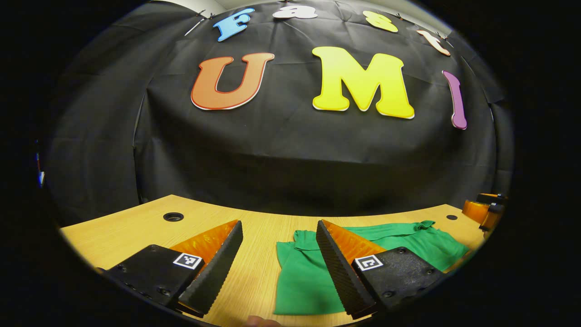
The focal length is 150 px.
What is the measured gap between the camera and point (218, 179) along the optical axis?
0.424 metres

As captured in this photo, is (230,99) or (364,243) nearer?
(364,243)

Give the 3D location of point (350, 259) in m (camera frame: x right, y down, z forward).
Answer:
(0.040, 0.068, 0.070)

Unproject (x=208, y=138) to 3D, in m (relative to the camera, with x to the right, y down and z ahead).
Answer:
(-0.253, -0.097, 0.399)

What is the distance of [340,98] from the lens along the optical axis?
0.365m

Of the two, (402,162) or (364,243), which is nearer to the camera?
(364,243)

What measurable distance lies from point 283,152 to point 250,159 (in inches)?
4.00

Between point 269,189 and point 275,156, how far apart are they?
0.111m

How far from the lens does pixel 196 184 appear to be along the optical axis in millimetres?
427

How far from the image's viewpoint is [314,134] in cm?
38.3

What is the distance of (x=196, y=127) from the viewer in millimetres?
390

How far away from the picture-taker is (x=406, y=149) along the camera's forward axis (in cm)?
36.3

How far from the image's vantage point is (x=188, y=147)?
0.410 m

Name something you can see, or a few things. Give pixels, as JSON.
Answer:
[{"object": "wooden table", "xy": [135, 232]}, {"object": "green shirt", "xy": [304, 277]}]

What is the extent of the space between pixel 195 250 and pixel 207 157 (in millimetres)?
413

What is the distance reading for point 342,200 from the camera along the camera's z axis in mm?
415

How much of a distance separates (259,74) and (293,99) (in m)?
0.154
